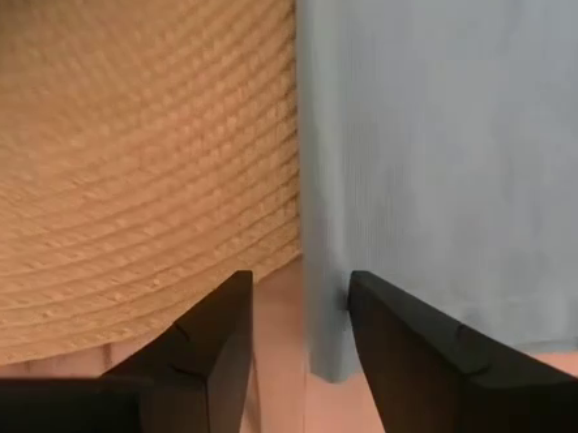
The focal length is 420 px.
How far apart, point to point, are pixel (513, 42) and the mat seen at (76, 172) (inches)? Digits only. 5.4
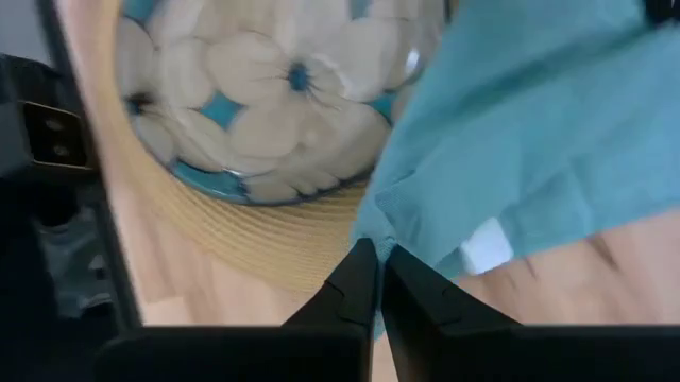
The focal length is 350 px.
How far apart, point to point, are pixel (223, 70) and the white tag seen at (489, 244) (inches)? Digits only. 7.9
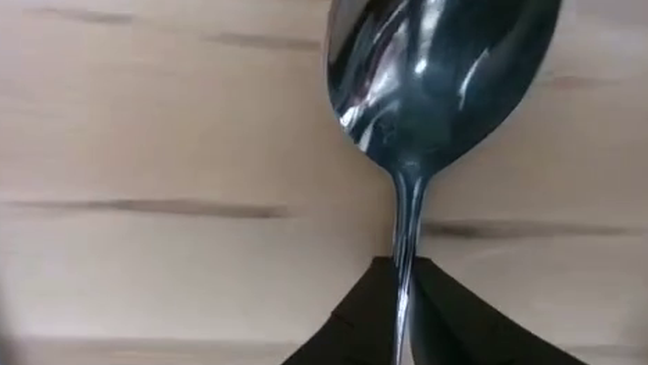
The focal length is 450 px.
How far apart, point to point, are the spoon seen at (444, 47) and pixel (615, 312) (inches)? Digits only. 3.5
